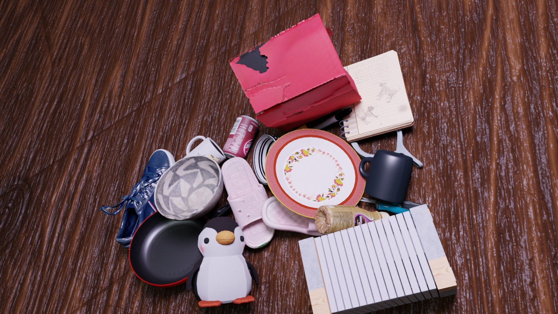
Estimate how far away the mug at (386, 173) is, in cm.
85.6
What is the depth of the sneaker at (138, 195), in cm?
107.9
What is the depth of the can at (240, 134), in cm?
106.1
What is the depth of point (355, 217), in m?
0.791
